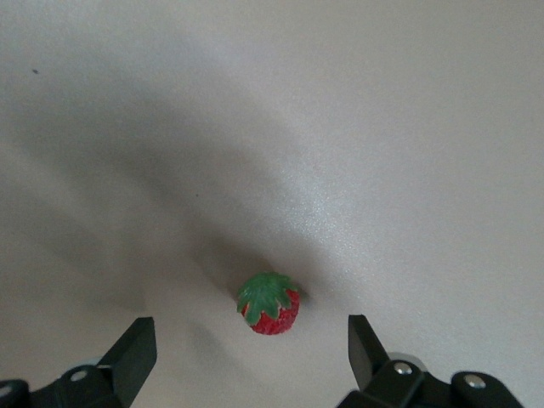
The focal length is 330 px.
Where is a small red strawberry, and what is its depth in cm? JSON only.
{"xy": [269, 297], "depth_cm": 16.2}
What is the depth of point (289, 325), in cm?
16.6
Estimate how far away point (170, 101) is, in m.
0.16
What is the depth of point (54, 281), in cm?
16.5
